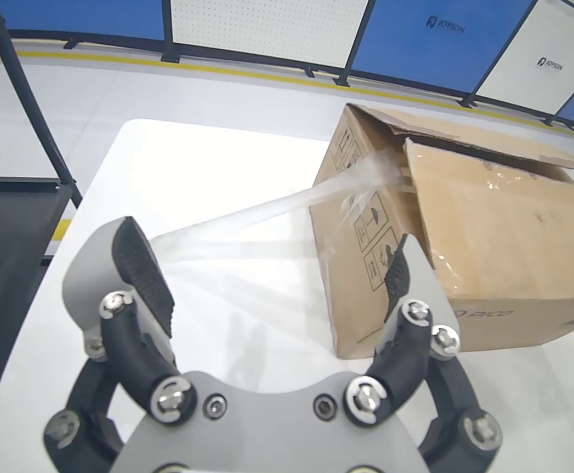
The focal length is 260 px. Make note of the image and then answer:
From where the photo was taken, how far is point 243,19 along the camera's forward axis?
181.9cm

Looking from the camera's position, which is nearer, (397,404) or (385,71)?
(397,404)

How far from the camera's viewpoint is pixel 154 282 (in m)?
0.100

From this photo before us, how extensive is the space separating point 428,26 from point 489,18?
0.579 meters

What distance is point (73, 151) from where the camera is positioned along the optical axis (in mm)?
1167

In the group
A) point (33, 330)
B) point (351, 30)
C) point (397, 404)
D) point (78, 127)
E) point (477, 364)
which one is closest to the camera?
point (397, 404)

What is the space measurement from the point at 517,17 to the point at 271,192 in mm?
3283

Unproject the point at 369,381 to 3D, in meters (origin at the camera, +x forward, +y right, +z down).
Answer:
(0.062, 0.019, 0.034)

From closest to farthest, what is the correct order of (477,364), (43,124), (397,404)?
(397,404) < (477,364) < (43,124)

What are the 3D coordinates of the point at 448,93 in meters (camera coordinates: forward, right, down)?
(2.663, 1.666, -1.480)

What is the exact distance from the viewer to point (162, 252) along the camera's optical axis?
0.310 metres

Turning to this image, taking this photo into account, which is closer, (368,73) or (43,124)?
(43,124)

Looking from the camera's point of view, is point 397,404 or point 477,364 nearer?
point 397,404

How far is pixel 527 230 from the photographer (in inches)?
8.14

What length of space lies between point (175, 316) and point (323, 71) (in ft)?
8.425

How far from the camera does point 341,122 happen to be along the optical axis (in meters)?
0.311

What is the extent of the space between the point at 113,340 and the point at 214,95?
2044 mm

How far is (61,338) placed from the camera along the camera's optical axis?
0.231 meters

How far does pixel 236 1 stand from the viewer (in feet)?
5.644

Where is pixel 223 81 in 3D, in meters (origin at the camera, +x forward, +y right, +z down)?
(1.907, -0.486, -1.196)

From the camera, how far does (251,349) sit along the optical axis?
27.2 centimetres

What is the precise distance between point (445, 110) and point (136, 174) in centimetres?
294.2

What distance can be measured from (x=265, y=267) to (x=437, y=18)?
2.823 meters
